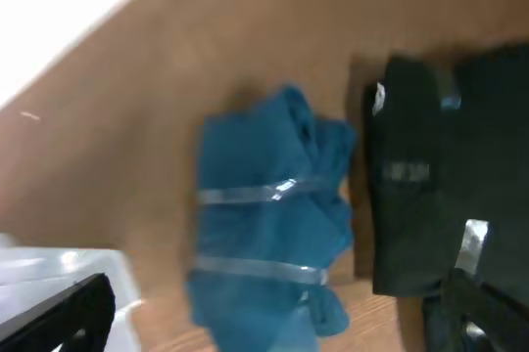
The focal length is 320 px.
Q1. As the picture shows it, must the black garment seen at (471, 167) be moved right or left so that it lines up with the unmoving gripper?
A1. left

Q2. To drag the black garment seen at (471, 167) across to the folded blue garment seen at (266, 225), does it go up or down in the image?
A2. down

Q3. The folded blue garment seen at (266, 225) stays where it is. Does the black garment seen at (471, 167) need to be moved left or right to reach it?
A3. left

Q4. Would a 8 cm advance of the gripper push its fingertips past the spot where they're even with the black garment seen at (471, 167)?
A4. no

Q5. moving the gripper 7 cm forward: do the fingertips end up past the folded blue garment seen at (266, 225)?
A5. no

